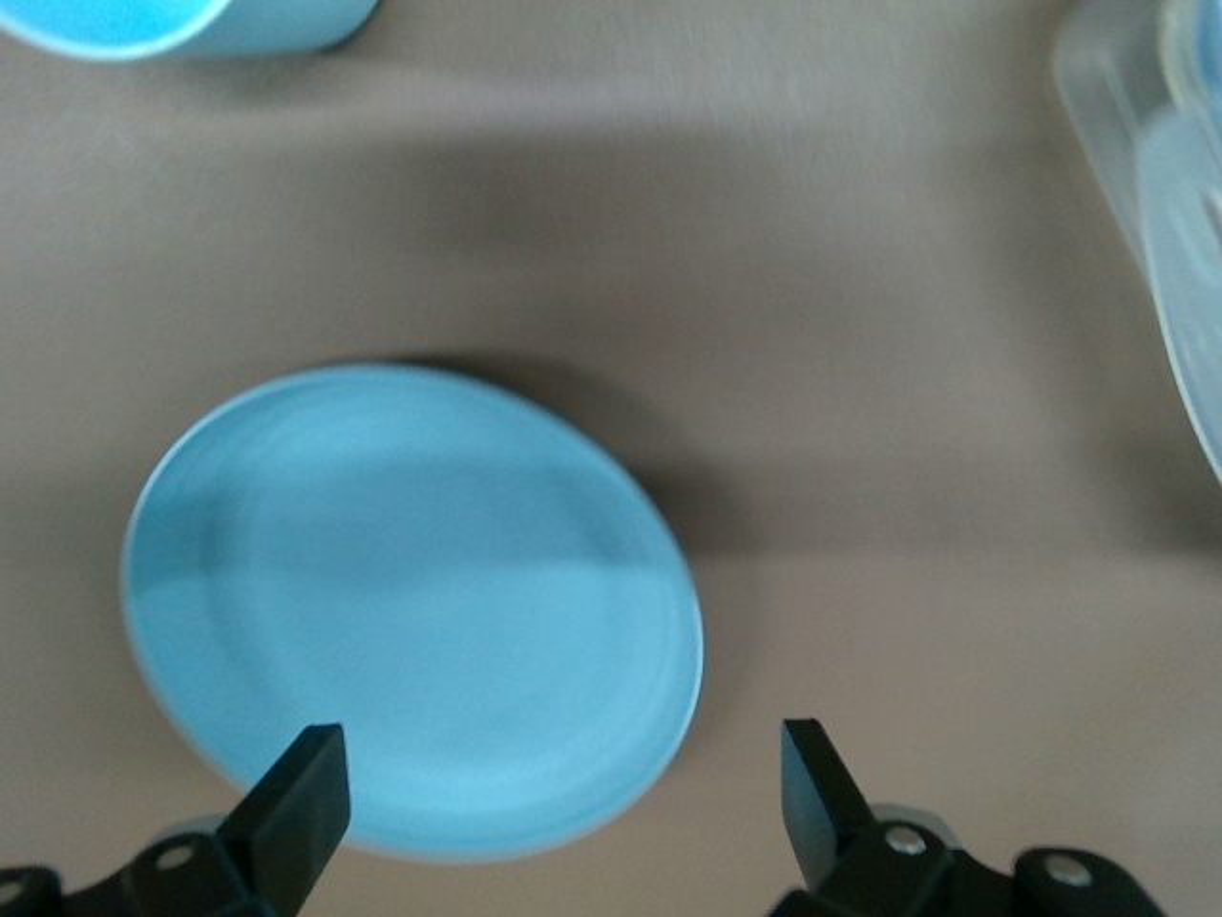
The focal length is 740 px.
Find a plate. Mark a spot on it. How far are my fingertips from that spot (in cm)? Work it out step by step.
Where the fingertips would meet: at (567, 730), depth ≈ 16.4 cm
Plate: at (413, 602), depth ≈ 28.0 cm
Forward = object depth - fingertip depth = 28.0 - 16.4 = 11.6 cm
Right of the fingertips ≈ -6.6 cm
Down from the fingertips ≈ -0.6 cm
Total distance = √(forward² + right² + down²) = √(11.6² + (-6.6)² + (-0.6)²) = 13.4 cm
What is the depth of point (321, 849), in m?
0.136
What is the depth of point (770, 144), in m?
0.209
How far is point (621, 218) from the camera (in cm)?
22.1
